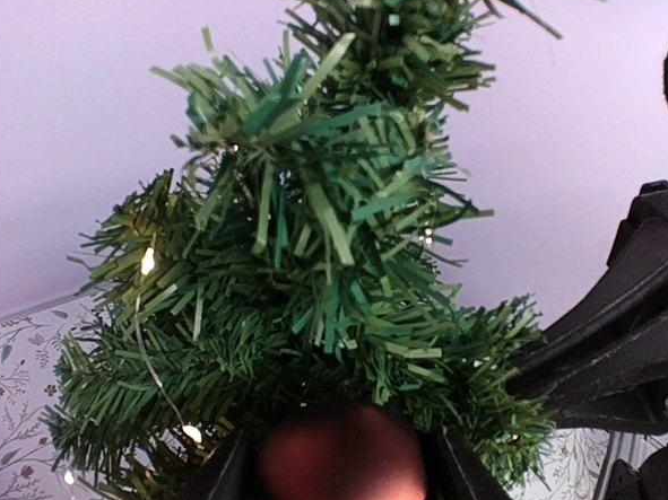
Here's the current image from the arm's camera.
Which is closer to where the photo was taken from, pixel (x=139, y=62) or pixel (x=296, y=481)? Pixel (x=296, y=481).
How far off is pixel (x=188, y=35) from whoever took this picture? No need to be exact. 43 cm.
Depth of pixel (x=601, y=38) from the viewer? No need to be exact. 42 cm.
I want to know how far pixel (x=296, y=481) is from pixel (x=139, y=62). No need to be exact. 50 cm.
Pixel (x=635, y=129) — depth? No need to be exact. 42 cm.
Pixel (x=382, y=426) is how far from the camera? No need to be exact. 8 cm.
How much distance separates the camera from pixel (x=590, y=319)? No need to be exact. 9 cm.
